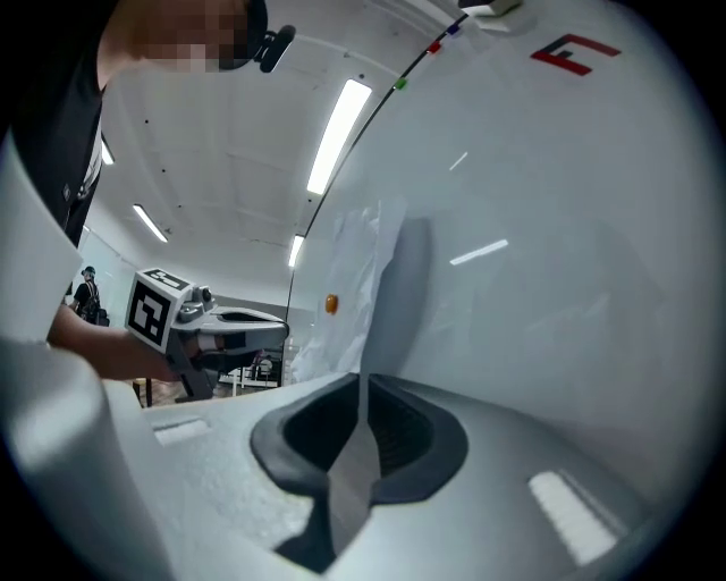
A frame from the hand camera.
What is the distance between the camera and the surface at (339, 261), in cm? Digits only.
25.5
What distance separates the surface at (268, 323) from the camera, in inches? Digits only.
7.4
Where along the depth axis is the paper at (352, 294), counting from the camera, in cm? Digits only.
19.1
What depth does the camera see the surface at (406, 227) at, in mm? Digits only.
135
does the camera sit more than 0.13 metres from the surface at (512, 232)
No
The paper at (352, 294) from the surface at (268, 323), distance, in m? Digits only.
0.108
